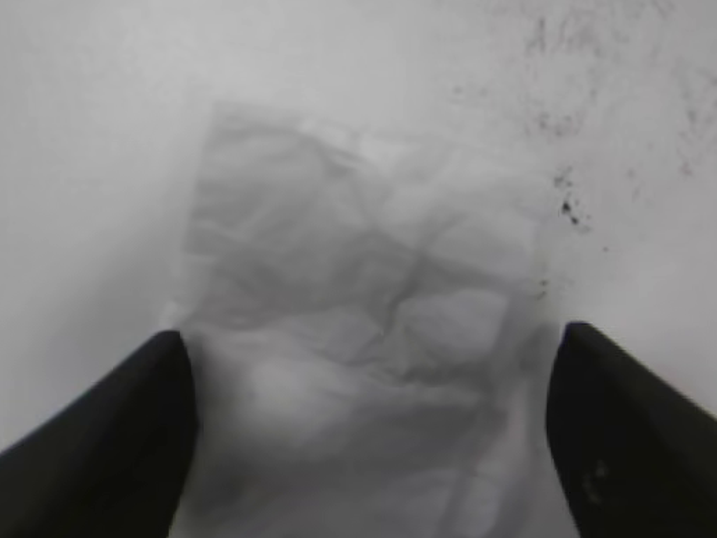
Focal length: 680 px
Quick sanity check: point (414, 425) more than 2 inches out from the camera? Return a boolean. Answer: True
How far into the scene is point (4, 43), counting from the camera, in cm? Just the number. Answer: 11.3
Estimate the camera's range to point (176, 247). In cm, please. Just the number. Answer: 12.1
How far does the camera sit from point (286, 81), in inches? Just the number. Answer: 4.6
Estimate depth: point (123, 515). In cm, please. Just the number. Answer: 9.3
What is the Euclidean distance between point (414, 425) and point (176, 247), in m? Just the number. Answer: 0.055
